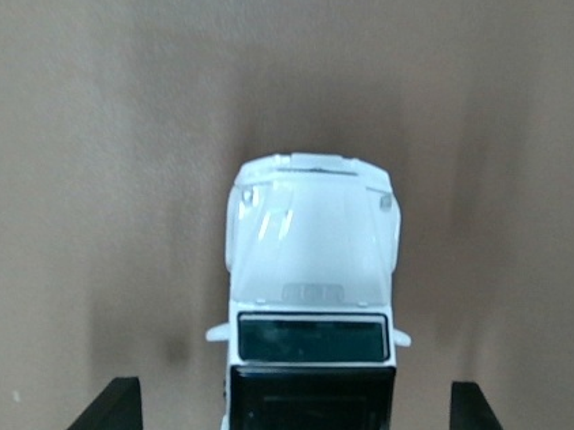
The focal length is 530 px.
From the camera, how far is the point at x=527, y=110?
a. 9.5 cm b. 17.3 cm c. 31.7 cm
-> b. 17.3 cm
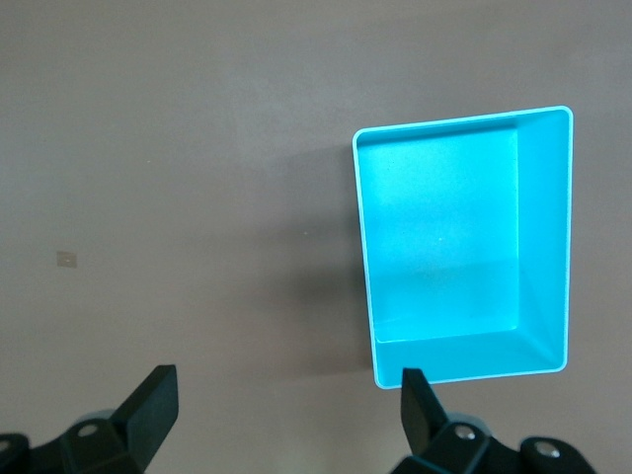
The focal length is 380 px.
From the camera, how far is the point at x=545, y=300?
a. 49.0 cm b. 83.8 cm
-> a. 49.0 cm
